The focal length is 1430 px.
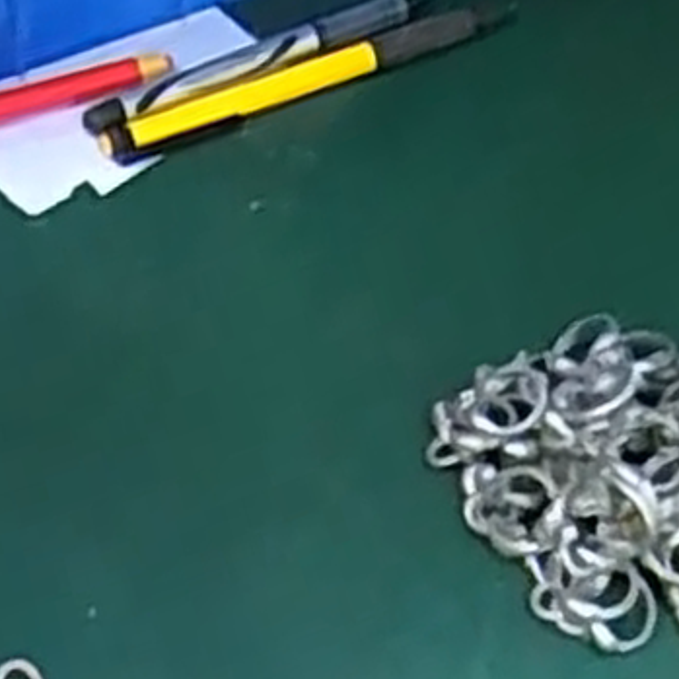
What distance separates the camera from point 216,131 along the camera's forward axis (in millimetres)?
412

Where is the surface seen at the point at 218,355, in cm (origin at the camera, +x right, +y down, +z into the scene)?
(-3.2, 0.4, 37.5)

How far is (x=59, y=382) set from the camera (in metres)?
0.361

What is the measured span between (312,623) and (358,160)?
0.466 feet

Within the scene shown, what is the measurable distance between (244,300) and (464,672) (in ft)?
0.372

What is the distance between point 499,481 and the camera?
1.148 ft

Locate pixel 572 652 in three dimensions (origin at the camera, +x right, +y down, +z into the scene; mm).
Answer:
(52, 70, 336)

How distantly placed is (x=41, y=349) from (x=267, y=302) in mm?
62

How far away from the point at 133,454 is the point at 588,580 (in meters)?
0.111

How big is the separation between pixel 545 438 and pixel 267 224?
10.2cm

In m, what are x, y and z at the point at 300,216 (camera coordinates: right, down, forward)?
(-0.011, -0.035, 0.404)

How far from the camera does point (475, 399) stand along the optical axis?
0.359 meters

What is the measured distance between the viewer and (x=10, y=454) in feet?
1.131

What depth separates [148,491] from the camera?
34.8cm

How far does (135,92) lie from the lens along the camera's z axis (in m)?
0.407

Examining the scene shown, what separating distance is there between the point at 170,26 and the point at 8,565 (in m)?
0.187

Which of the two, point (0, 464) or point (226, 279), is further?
point (226, 279)

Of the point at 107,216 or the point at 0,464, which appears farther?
the point at 107,216

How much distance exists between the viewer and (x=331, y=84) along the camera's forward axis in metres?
0.429

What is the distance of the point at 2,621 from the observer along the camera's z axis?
32.2 cm
